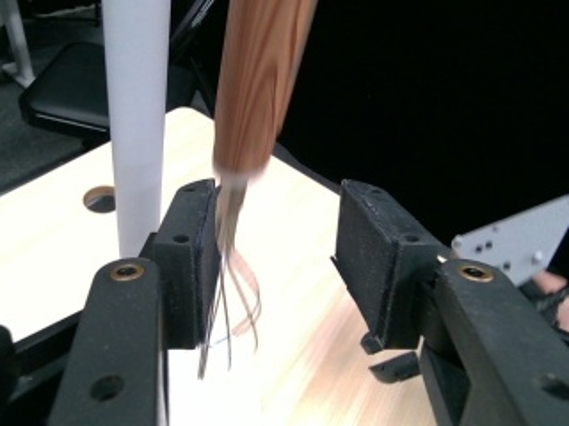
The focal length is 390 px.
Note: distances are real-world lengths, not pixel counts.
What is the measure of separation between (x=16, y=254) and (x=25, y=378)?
409mm

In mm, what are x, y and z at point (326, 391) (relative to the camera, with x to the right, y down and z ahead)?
(40, 177, 386)

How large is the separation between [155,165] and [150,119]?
2.1 centimetres

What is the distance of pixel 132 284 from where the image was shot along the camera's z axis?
68 mm

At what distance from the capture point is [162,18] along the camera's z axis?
11.0cm

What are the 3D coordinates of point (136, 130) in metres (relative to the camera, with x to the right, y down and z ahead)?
(-0.051, -0.028, 0.127)

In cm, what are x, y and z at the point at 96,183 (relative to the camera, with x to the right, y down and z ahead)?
(-24.7, -3.9, 48.5)

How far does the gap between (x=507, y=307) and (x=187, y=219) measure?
64mm

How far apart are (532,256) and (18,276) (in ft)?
1.501

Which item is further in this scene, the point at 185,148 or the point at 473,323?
the point at 185,148

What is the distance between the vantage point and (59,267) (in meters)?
0.392

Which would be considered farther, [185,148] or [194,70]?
[194,70]

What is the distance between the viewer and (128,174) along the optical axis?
0.456 feet

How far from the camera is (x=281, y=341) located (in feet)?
1.340

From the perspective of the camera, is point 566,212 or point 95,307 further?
point 566,212

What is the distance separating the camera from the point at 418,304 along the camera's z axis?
86 mm

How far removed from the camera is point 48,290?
1.221ft

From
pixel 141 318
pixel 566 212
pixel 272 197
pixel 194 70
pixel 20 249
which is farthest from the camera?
pixel 194 70

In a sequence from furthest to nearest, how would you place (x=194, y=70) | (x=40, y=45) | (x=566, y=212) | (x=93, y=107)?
1. (x=40, y=45)
2. (x=194, y=70)
3. (x=93, y=107)
4. (x=566, y=212)

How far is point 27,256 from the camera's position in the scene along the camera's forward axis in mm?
390

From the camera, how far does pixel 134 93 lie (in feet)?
0.386

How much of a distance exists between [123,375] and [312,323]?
15.77 inches

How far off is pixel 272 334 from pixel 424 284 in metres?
0.348
